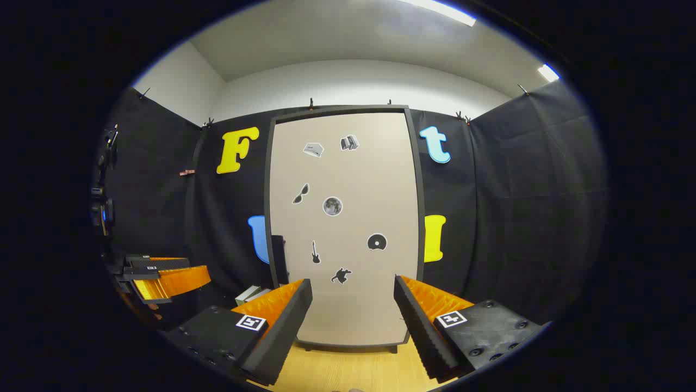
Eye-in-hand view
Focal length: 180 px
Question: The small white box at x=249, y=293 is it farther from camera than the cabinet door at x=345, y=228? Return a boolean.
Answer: true

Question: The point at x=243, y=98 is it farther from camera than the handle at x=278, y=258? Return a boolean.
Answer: true

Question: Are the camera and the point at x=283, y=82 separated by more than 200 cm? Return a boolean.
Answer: false

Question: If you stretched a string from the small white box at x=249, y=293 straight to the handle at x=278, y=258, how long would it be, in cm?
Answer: approximately 36.5 cm

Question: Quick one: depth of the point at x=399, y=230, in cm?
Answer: approximately 37.4 cm

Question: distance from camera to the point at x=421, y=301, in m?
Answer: approximately 0.091 m

